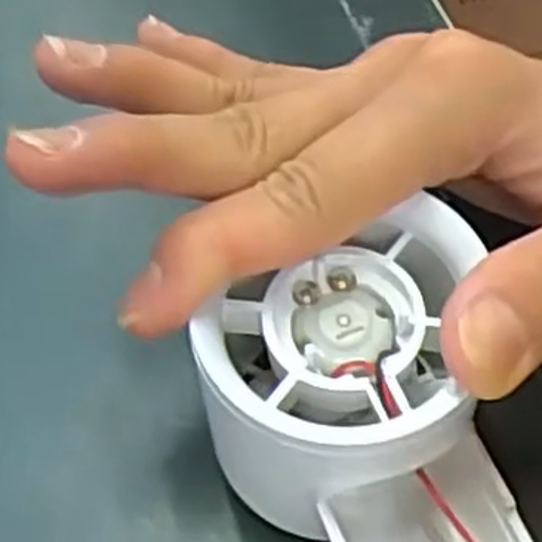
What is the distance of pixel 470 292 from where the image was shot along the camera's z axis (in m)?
0.17

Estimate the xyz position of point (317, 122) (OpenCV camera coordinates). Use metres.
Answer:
(0.009, -0.029, 0.192)

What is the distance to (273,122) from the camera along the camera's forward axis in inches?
7.51

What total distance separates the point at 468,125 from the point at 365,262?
0.113 ft

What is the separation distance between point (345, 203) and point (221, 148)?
0.03m

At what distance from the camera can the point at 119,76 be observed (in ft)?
0.64

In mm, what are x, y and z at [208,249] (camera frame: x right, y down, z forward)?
(-11, -4, 177)

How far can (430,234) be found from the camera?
195mm

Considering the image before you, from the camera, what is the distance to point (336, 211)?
0.18 meters

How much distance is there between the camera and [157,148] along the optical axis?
175mm

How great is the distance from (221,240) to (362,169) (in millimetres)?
29

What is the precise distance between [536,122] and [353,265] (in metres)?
0.05

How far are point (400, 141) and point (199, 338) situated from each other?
0.05 meters

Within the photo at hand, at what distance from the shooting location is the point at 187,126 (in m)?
0.18

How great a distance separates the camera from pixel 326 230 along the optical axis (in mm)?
181

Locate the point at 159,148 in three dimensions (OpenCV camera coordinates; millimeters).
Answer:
(-19, -21, 175)

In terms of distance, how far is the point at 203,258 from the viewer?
17.7 cm
